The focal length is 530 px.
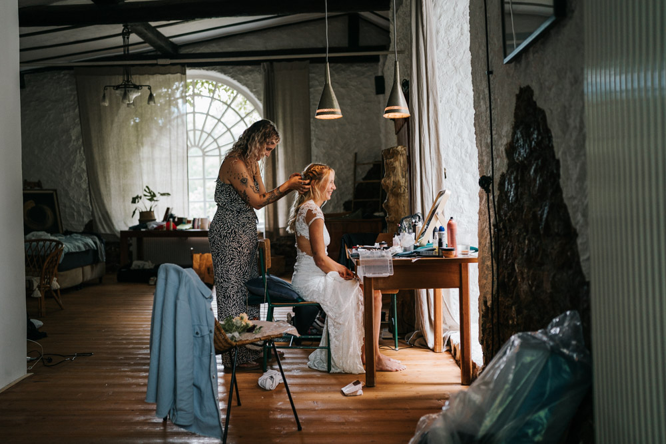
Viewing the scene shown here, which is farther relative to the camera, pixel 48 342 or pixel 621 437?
pixel 48 342

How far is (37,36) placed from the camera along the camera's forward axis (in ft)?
26.1

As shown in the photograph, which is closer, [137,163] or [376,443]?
[376,443]

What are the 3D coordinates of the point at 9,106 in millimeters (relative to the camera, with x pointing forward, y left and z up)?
(3414, 2070, 742)

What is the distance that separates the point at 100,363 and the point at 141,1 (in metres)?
4.76

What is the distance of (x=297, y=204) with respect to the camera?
389cm

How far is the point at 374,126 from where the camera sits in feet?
30.3

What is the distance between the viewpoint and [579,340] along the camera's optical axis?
1.83 metres

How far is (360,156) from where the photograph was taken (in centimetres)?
924

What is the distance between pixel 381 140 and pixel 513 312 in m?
6.80

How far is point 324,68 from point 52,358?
22.2 ft

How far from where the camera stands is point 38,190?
898cm

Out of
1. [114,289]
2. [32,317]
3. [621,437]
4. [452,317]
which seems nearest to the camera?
[621,437]

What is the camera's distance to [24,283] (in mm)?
3547

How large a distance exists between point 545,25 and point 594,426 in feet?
4.62

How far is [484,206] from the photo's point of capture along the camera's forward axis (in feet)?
9.73

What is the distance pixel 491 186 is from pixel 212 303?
14.1 ft

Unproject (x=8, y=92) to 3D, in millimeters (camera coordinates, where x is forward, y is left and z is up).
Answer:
(3408, 2075, 826)

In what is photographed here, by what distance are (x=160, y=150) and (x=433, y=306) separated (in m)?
6.72

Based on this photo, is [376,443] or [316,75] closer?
[376,443]

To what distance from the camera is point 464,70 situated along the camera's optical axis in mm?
4398

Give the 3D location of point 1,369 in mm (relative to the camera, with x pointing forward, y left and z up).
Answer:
(3316, 2060, -915)

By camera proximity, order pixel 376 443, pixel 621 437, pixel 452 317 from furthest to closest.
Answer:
1. pixel 452 317
2. pixel 376 443
3. pixel 621 437
